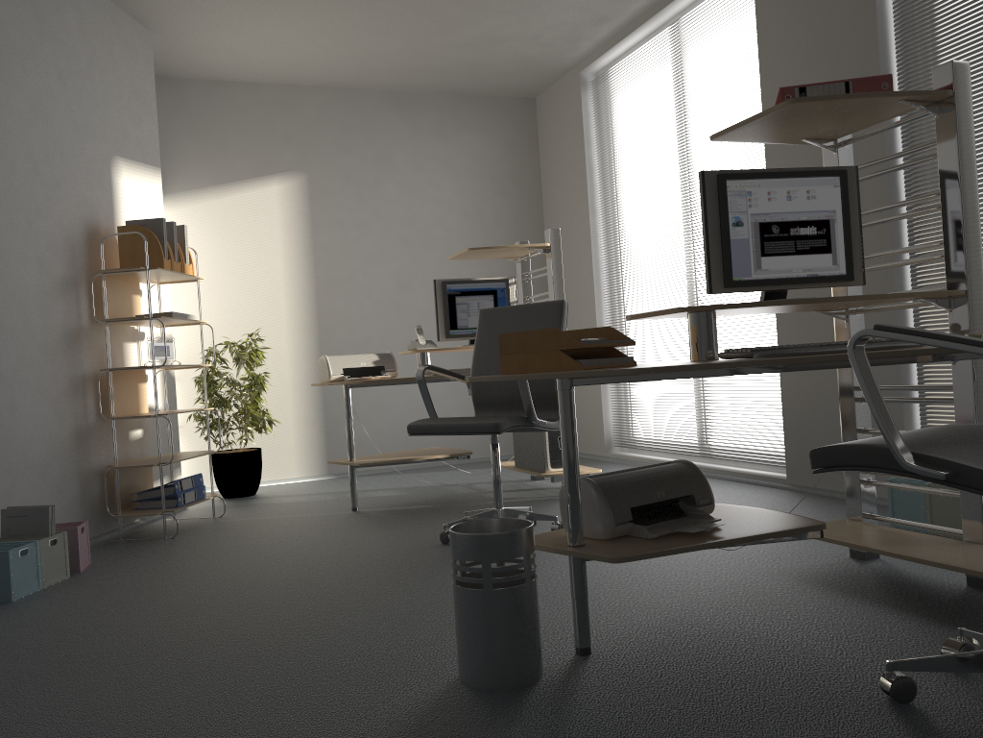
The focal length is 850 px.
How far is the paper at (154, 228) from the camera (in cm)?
458.9
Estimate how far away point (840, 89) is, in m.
2.651
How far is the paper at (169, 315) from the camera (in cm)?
472.8
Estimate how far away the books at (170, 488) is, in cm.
462.3
